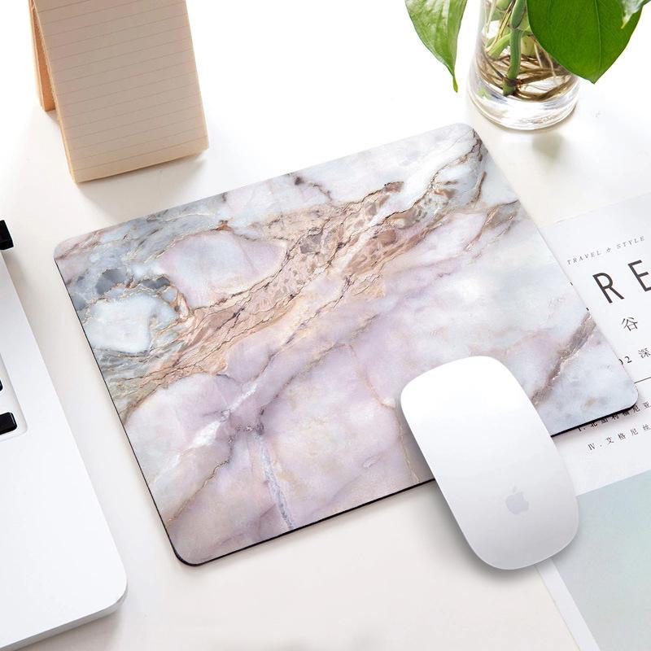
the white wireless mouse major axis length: 10.4 centimetres
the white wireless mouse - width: 5.8 centimetres
